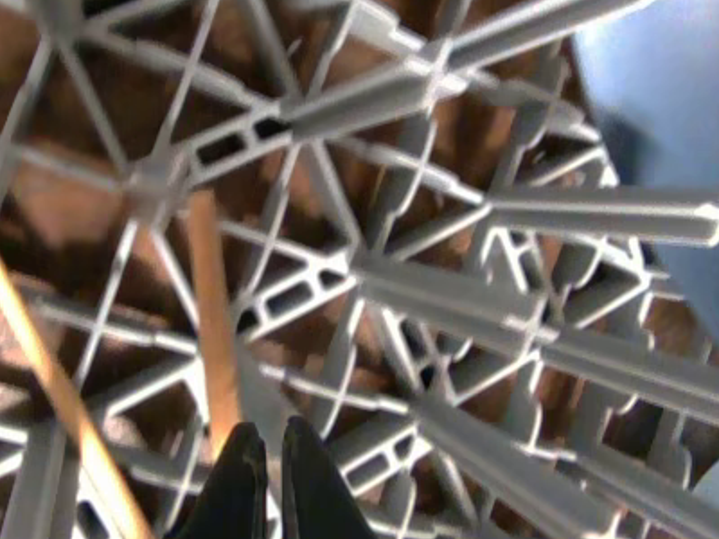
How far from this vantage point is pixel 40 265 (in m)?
0.159

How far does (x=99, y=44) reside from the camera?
0.148 meters

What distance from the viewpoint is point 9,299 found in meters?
0.138

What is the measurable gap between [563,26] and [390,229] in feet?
0.267

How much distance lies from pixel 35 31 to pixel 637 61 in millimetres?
157

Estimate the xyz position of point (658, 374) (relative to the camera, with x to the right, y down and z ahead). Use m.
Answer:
(0.081, 0.029, 0.173)

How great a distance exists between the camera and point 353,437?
200mm

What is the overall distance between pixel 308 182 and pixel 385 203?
0.025 metres

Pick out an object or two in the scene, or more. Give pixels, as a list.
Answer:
- chopstick [209,293]

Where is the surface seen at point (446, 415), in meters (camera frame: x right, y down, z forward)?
(0.026, 0.045, 0.188)

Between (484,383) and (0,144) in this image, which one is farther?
(484,383)

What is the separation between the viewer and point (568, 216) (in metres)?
0.170

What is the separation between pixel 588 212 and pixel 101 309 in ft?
0.435

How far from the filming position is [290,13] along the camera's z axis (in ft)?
0.587

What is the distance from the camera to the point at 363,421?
0.203m

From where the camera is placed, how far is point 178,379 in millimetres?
174

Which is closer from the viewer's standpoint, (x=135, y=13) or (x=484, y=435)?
(x=135, y=13)

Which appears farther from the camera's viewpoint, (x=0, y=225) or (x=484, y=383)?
(x=484, y=383)
